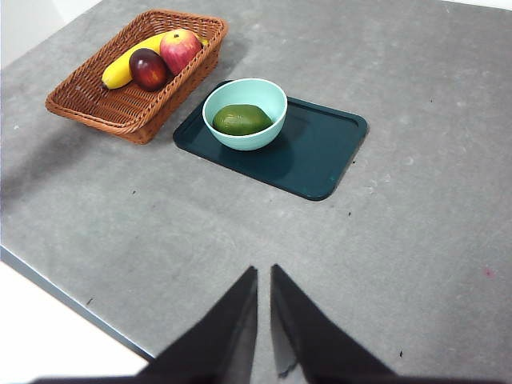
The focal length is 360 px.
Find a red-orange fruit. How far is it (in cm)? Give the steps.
Location: (180, 50)
Edge pixels: (164, 62), (194, 32)
Span in the image = √((194 - 164)² + (62 - 32)²) = 42 px
Real span ≈ 7.1 cm
Distance = focal length · real span / span in the image = 360 · 7.1 / 42 = 60.9 cm
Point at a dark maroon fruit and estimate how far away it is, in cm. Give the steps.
Location: (146, 67)
Edge pixels: (137, 83), (159, 55)
Span in the image = √((159 - 137)² + (83 - 55)²) = 36 px
Real span ≈ 5.9 cm
Distance = focal length · real span / span in the image = 360 · 5.9 / 36 = 59.0 cm
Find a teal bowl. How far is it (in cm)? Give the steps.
Location: (252, 90)
Edge pixels: (202, 114), (285, 114)
Span in the image = 285 - 202 = 83 px
Real span ≈ 11.7 cm
Distance = focal length · real span / span in the image = 360 · 11.7 / 83 = 50.7 cm
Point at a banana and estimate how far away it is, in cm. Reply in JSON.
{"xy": [125, 66], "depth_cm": 60.9}
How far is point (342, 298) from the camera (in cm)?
39.2
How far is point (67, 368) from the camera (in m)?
0.385
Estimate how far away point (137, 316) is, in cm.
40.9
